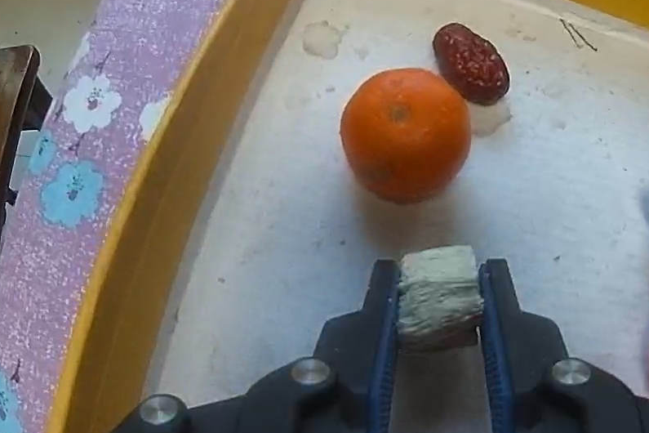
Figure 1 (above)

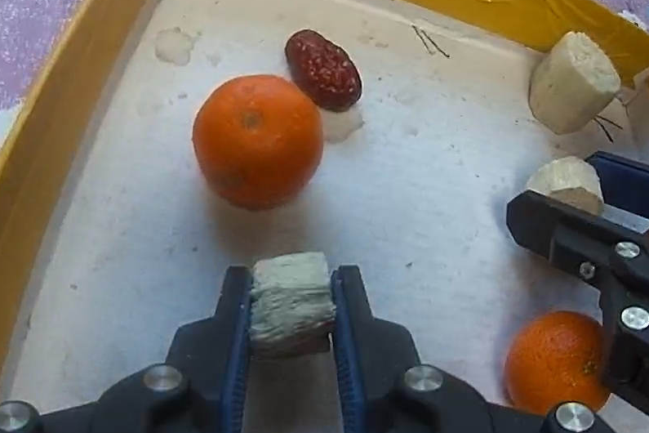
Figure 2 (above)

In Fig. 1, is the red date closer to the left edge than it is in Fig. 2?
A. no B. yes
A
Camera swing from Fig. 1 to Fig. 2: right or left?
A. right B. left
A
